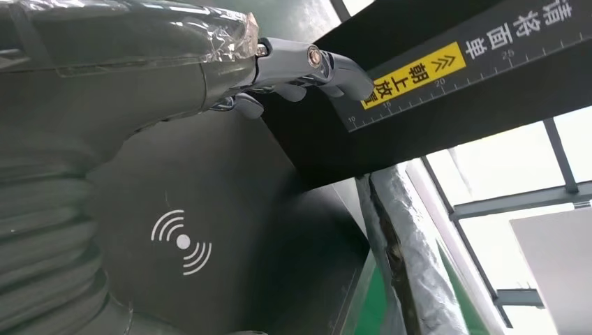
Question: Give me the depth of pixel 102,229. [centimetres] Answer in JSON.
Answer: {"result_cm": 21.3}

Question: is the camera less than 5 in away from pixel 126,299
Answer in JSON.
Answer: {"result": false}

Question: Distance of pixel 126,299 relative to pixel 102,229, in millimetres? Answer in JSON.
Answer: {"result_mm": 52}

